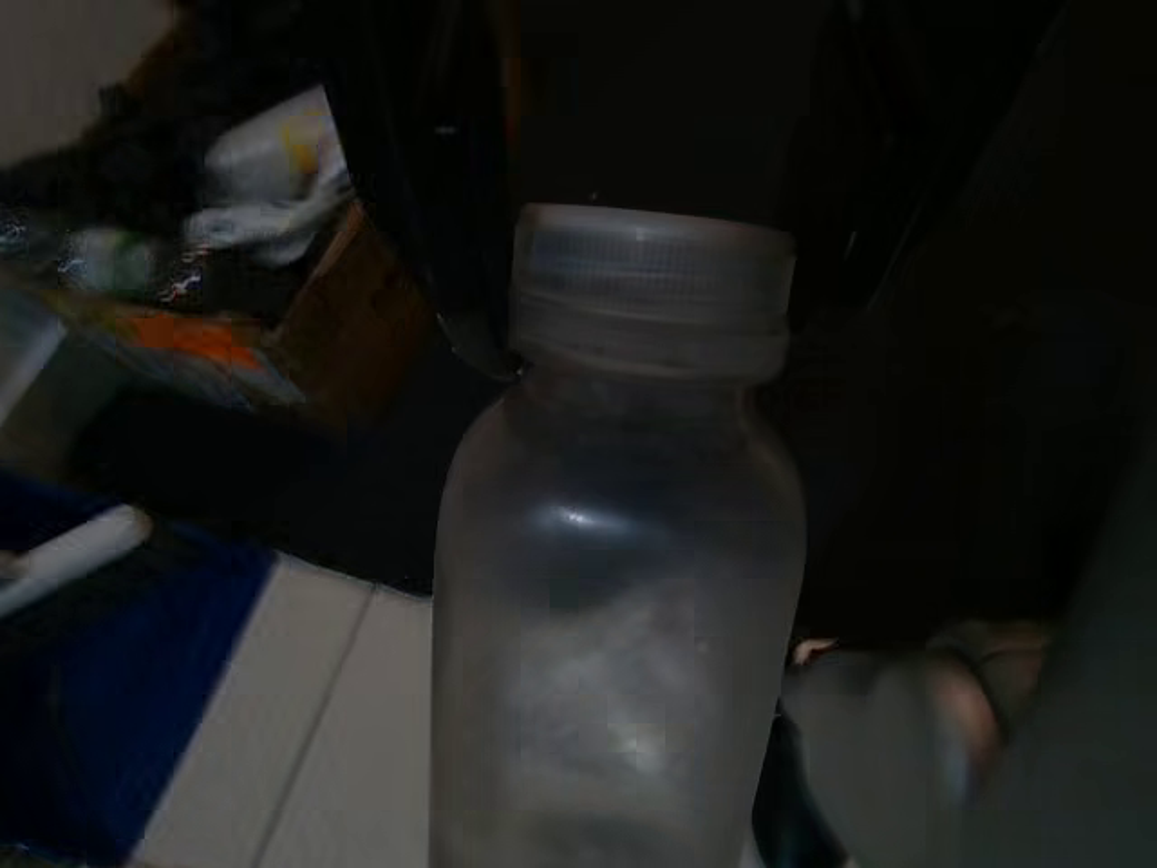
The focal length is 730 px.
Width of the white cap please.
17 mm
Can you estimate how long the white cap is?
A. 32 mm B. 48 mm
A
